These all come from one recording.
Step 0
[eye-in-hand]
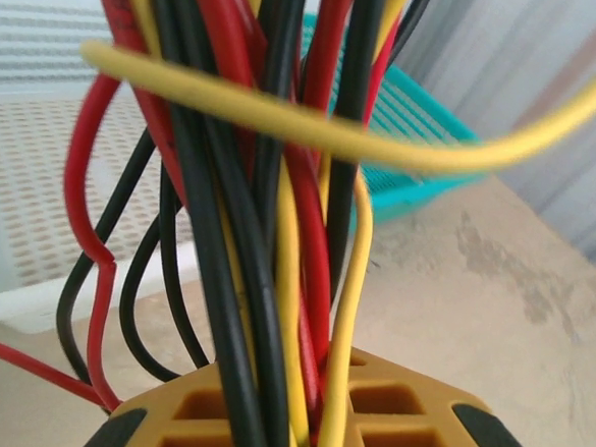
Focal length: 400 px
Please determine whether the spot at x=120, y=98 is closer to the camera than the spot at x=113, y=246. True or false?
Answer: false
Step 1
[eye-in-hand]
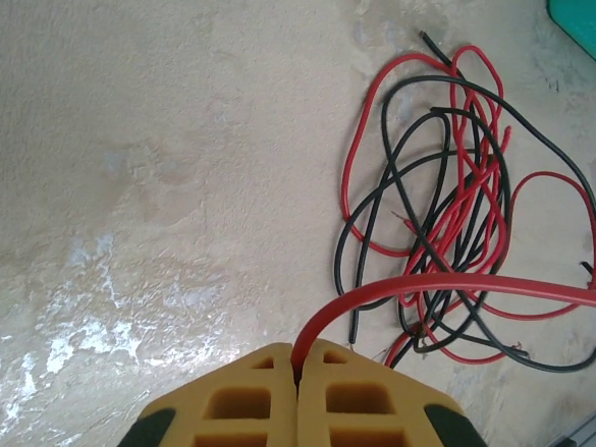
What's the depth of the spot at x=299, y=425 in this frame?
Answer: 5.9 cm
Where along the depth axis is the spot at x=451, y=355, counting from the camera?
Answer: 29.1 cm
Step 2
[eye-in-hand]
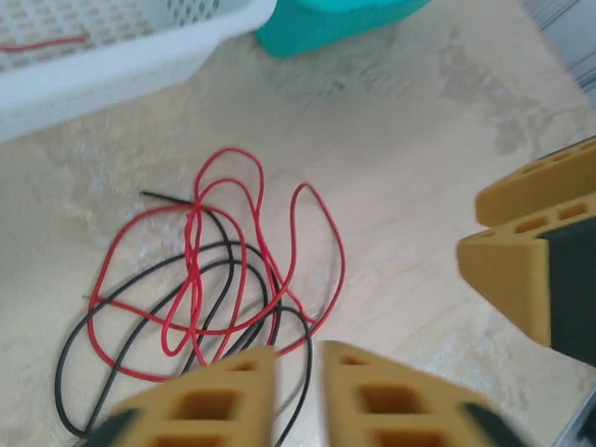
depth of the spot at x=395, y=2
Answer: 28.7 cm
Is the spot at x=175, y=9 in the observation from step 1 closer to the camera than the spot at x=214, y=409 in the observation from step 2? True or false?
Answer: false
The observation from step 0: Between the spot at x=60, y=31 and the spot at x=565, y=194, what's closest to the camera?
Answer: the spot at x=60, y=31
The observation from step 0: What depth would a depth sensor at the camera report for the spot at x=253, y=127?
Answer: 5.1 cm
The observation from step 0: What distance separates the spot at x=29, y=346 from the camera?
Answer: 26.6 cm
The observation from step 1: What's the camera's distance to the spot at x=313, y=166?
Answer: 18.9 cm
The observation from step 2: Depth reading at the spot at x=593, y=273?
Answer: 10.7 cm
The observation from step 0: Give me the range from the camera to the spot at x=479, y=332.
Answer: 42.2 cm
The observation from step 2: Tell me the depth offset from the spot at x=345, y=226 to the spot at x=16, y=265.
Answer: -9.6 cm
